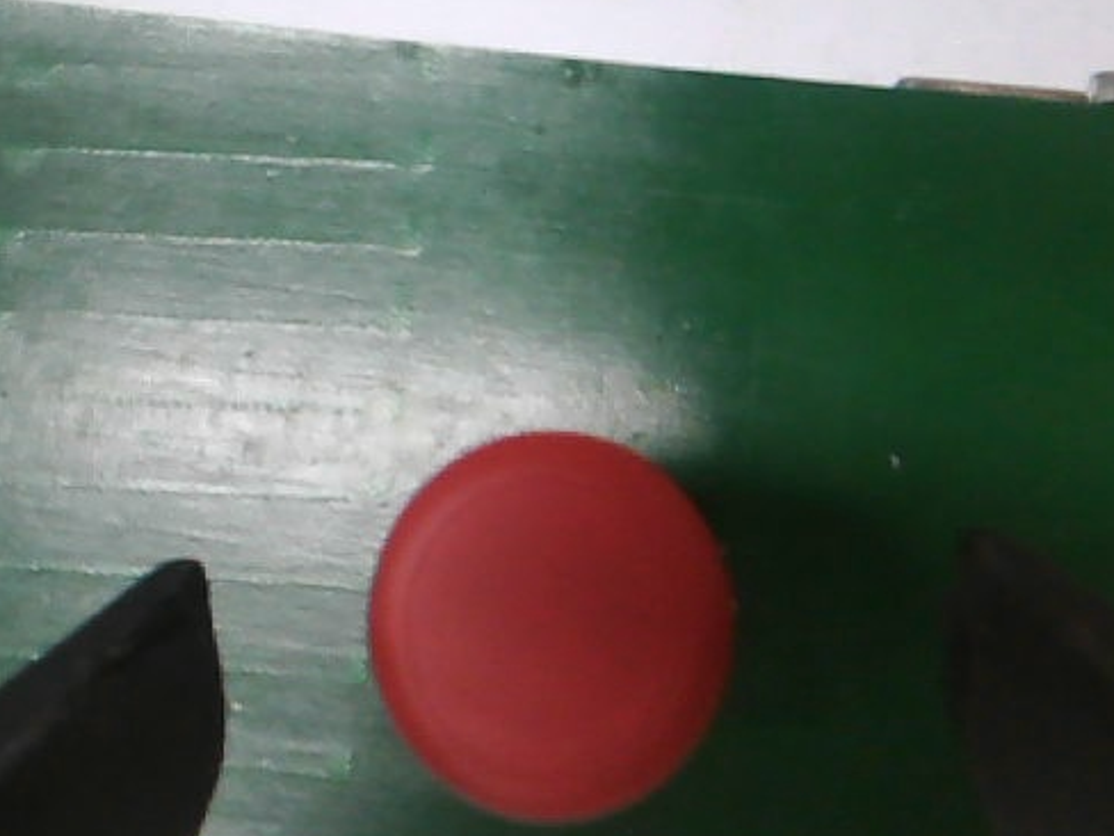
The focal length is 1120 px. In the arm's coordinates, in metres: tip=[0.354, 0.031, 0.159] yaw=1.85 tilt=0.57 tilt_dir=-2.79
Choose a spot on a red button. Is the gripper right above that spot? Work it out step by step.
Red button: pixel (555, 599)
Spot straight below the gripper: (599, 636)
Error right in the image ≈ -0.004 m
Error up in the image ≈ 0.004 m
Image right, in the arm's axes = (cos(yaw), sin(yaw)) = (cos(1.85), sin(1.85)) = (-0.276, 0.961)
Image up, in the arm's axes = (-sin(yaw), cos(yaw)) = (-0.961, -0.276)
Move = error right * image right + error up * image up = -0.004 * (-0.276, 0.961) + 0.004 * (-0.961, -0.276) = (-0.003, -0.005) m
New position = tip + move = (0.354, 0.031) + (-0.003, -0.005) = (0.351, 0.026) m
Length of the move = sqrt((-0.003)^2 + (-0.005)^2) = 0.006 m
Lined up (within 0.02 m)? 0.006 < 0.02, so yes
